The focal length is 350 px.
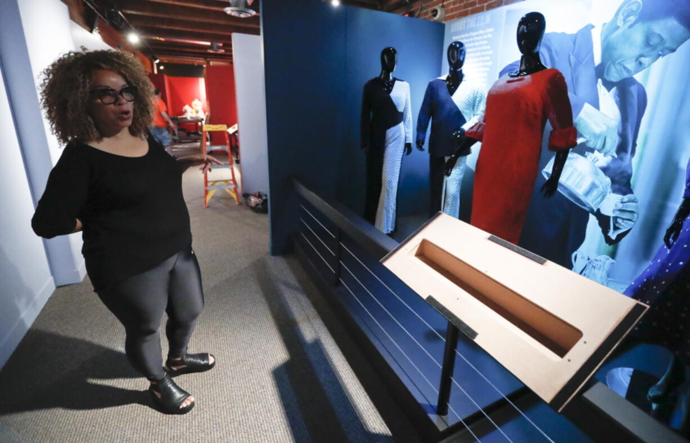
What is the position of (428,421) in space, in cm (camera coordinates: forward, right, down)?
(144, 34, 81)

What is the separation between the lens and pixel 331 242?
3.14 m

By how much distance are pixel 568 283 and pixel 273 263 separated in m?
2.61

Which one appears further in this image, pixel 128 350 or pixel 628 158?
pixel 628 158

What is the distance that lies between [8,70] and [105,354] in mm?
1841

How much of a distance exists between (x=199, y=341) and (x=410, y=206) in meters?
2.54

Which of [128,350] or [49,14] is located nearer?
[128,350]

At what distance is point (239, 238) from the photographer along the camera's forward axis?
370 cm

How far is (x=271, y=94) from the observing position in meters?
2.88

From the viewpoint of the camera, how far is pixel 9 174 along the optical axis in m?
2.12

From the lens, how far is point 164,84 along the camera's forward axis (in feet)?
40.9

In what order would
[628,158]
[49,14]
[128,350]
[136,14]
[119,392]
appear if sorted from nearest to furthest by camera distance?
[128,350]
[119,392]
[628,158]
[49,14]
[136,14]

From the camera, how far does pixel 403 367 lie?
1681mm

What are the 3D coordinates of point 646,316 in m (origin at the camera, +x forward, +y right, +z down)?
(1.54, 1.31, 0.41)

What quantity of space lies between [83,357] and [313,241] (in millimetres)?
1780

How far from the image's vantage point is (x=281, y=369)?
6.28 ft

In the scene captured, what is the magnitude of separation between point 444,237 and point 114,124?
3.82 ft

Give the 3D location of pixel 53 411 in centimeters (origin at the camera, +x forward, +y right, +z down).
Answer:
(164, -135, 88)

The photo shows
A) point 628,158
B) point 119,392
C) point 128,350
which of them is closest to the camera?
point 128,350

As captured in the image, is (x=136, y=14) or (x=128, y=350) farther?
(x=136, y=14)

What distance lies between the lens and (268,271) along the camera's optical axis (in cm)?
303

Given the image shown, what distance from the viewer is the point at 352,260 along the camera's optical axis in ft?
9.27

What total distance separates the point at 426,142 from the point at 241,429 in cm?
296
